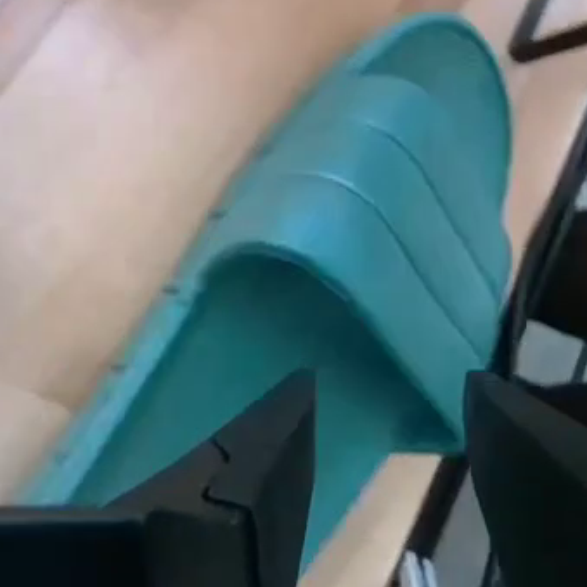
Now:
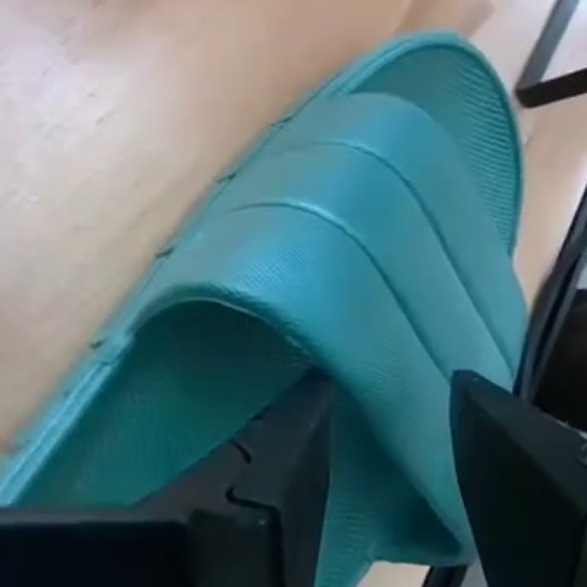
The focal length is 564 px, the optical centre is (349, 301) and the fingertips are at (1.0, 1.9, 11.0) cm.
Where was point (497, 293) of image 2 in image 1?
[488, 244]
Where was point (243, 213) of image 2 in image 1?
[279, 182]
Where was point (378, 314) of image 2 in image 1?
[389, 265]
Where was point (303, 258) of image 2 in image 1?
[331, 220]
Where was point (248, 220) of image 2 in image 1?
[284, 187]
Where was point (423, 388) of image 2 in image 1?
[428, 322]
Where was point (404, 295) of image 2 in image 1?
[408, 249]
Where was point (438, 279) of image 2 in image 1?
[435, 234]
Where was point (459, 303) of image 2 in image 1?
[453, 252]
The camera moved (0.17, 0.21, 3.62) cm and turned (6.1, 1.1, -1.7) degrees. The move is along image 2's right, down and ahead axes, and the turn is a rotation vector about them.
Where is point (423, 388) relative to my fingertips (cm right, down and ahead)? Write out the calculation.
In image 1: (428, 322)
Lens distortion: small
Corrected for the turn = (428, 322) rotated by (-6.1, -1.1, 1.7) degrees = (416, 385)
Shift in x = 416 - 423 = -7 px, too small to triangulate
Estimated depth ≈ 11.6 cm
Right of the camera = (x - centre x) · depth / focal length = (423 - 349) · 11.6 / 564 = 1.5 cm
Down from the camera = (y - centre y) · depth / focal length = (388 - 301) · 11.6 / 564 = 1.8 cm
Offset = (right, down, depth) - fingertips = (1.5, 1.8, 11.6) - (1.0, 1.9, 11.0) = (0.5, -0.1, 0.6) cm
Between the fingers? maybe
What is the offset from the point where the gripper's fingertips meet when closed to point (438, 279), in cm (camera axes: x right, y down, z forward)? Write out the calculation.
In image 1: (435, 234)
Lens distortion: small, but the parallax is too slight for a reliable depth
Estimated depth ≈ 12.6 cm
Right of the camera = (x - centre x) · depth / focal length = (438 - 349) · 12.6 / 564 = 2.0 cm
Down from the camera = (y - centre y) · depth / focal length = (279 - 301) · 12.6 / 564 = -0.5 cm
Offset = (right, down, depth) - fingertips = (2.0, -0.5, 12.6) - (1.0, 1.9, 11.0) = (1.0, -2.4, 1.6) cm
Between the fingers? no
